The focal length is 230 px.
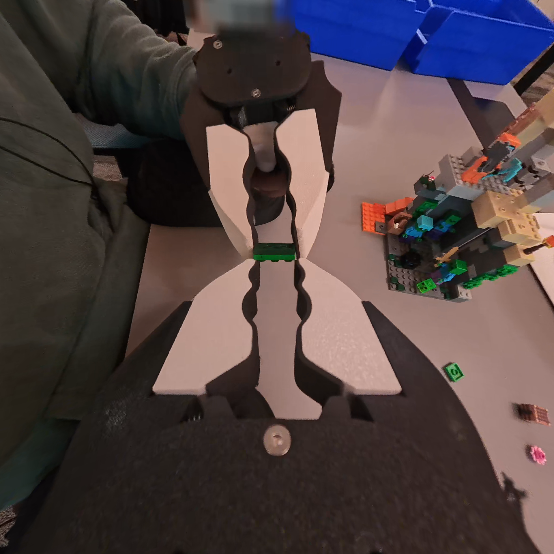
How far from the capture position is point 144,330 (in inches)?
8.74

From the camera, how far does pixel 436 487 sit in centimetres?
4.3

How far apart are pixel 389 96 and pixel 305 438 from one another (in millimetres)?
611

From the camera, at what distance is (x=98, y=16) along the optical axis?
22.9cm

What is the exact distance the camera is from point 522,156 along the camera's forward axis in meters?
0.24

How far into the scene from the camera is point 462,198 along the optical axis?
26.8 centimetres

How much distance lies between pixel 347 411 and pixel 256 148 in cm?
17.8

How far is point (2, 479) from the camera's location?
0.534 ft

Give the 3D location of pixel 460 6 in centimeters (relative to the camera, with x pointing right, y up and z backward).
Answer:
(44.8, 66.0, -56.7)

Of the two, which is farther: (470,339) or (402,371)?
(470,339)

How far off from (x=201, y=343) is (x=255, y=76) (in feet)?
0.53

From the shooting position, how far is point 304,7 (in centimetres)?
41.3

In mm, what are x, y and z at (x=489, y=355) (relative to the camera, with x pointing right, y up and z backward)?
(250, -93, -273)

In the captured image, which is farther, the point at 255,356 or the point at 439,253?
the point at 439,253

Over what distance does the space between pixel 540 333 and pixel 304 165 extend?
15.11 inches

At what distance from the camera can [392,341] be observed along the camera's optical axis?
0.08 m

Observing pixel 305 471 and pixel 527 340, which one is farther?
pixel 527 340
